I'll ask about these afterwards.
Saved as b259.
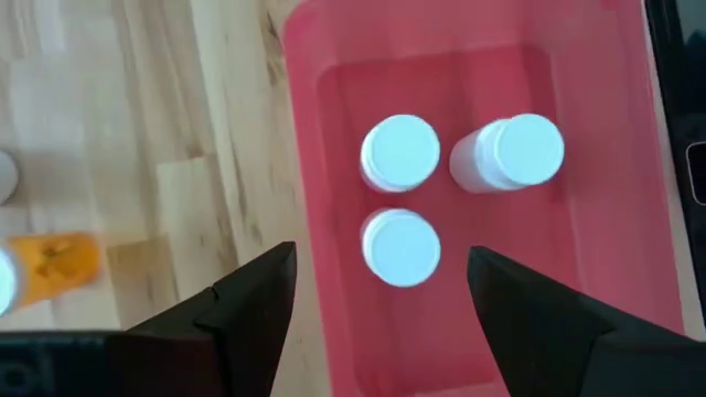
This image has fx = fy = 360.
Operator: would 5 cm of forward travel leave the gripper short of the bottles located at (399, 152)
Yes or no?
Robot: Yes
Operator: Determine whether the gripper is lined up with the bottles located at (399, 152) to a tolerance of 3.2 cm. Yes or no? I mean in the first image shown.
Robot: Yes
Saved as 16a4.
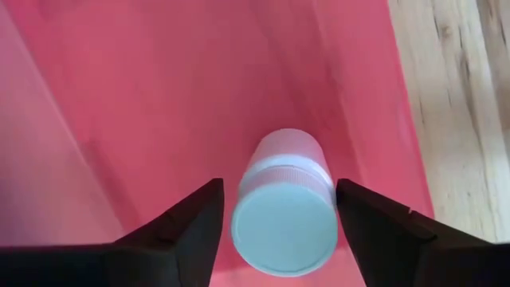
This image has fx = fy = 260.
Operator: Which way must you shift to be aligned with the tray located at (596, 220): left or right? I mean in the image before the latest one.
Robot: Right
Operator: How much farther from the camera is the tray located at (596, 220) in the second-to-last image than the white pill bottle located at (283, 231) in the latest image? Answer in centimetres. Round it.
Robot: 15 cm
